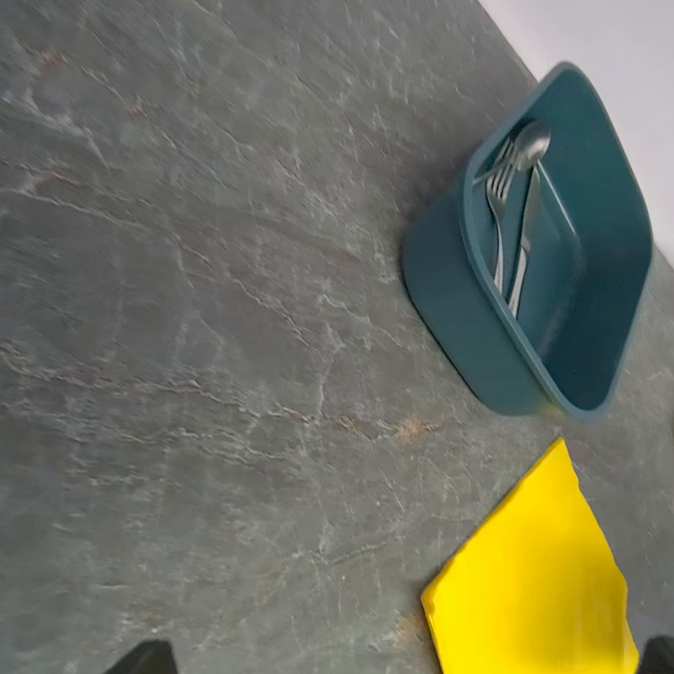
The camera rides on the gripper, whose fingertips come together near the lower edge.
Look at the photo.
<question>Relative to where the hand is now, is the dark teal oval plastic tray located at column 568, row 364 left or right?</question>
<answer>right</answer>
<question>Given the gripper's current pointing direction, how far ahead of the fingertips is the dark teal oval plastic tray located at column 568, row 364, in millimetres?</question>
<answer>263 mm</answer>
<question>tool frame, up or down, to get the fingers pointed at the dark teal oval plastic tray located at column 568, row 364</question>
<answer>down</answer>
